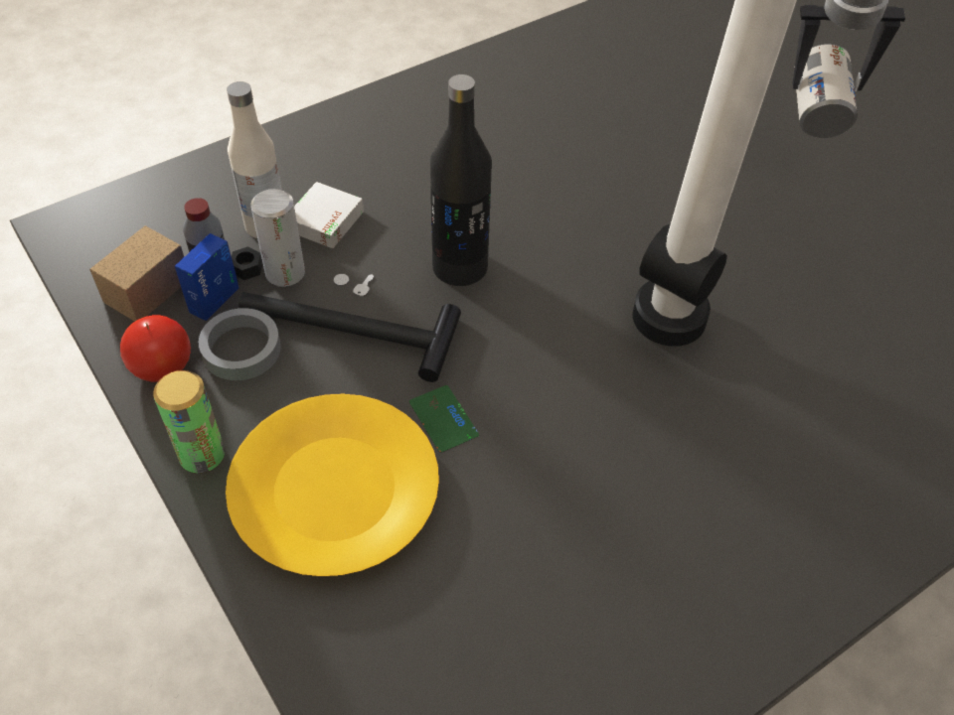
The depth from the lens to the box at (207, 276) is 1.3 m.
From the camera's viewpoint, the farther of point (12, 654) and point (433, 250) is point (12, 654).
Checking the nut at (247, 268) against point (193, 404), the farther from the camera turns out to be the nut at (247, 268).
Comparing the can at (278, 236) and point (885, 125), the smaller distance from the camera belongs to the can at (278, 236).
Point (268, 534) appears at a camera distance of 1.1 m.
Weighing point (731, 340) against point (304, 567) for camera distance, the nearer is point (304, 567).
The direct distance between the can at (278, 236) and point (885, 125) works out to 1.0 m.
